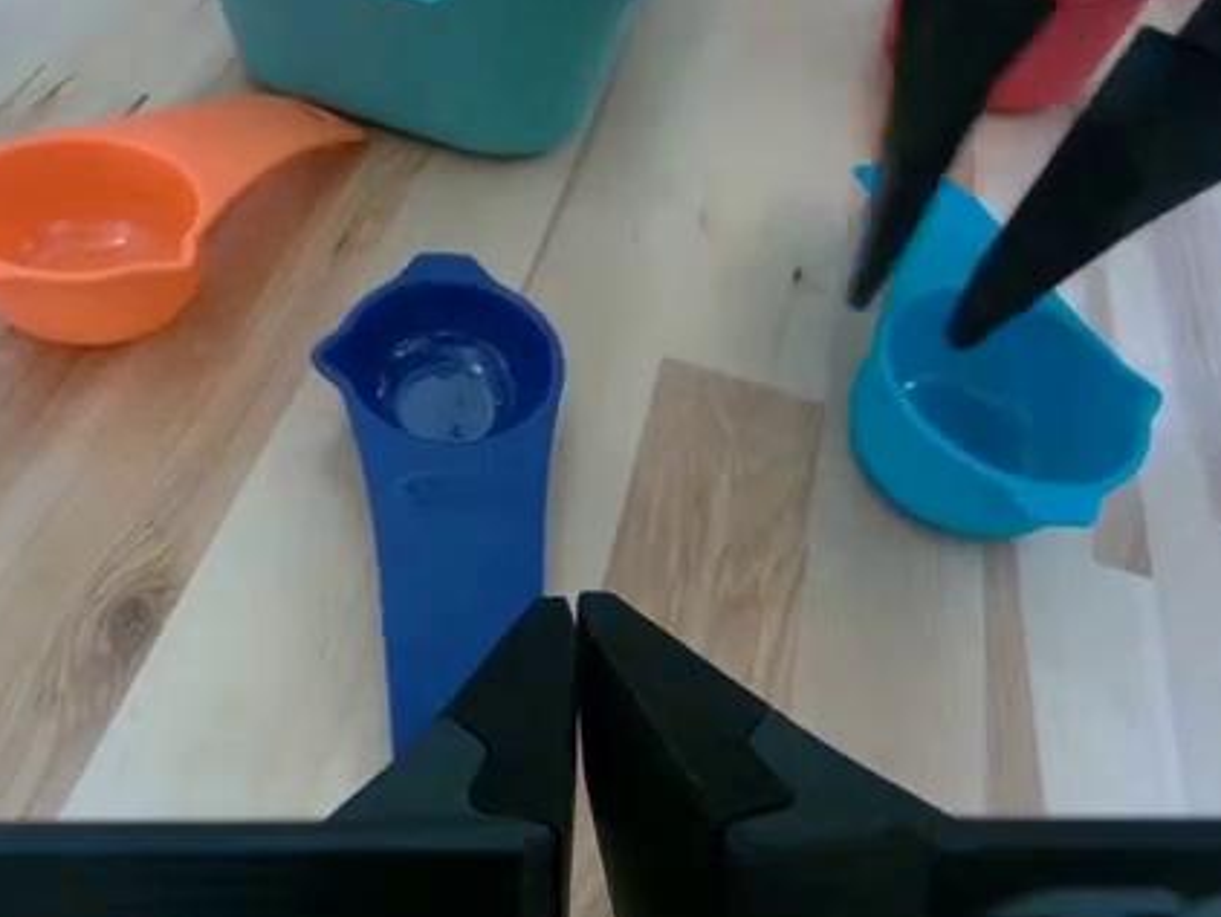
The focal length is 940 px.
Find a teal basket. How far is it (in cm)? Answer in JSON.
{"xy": [449, 39], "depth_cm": 26.0}
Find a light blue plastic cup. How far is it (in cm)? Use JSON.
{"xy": [1002, 429], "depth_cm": 24.7}
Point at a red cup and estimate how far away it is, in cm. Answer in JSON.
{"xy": [1051, 70], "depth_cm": 33.5}
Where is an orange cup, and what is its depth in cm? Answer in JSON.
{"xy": [82, 206], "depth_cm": 24.7}
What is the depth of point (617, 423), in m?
0.244
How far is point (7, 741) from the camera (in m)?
0.183
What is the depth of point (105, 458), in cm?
22.2
